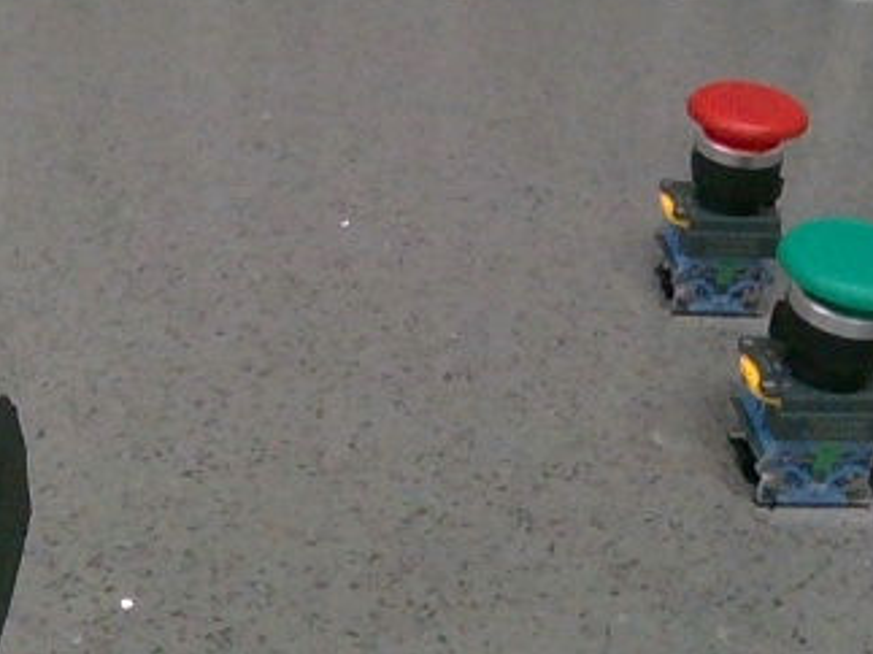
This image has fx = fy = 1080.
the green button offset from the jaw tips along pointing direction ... 5.6 inches
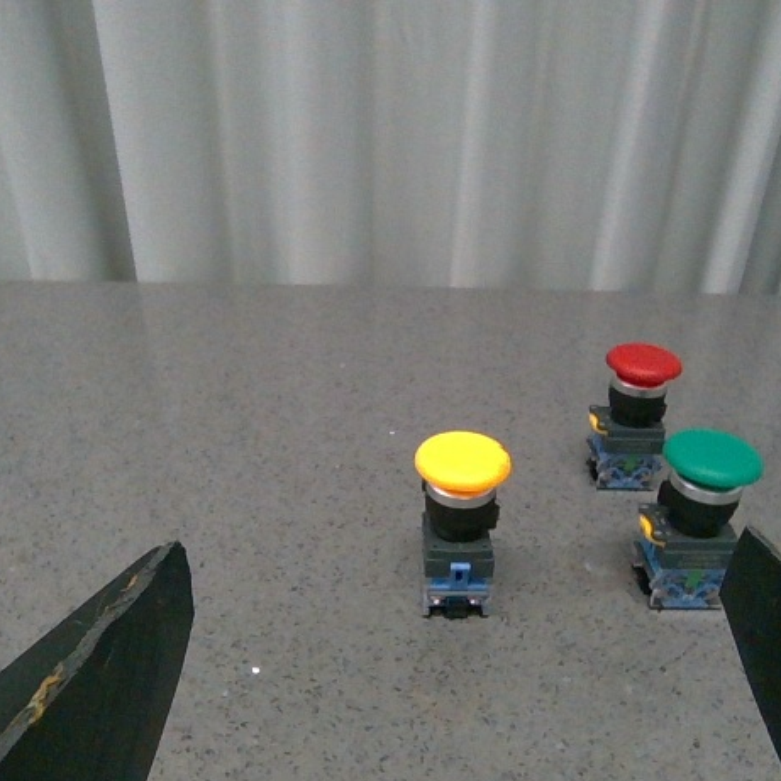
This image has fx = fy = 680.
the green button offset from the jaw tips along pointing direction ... 5.6 inches
